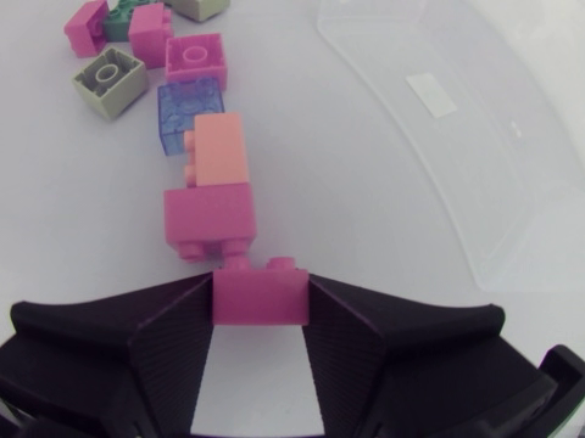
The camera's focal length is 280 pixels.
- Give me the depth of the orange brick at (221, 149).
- About 98 mm.
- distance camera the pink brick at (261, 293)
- 83 mm or so.
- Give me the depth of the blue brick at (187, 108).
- About 113 mm.
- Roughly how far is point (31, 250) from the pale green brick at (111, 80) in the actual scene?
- The distance is about 98 mm.
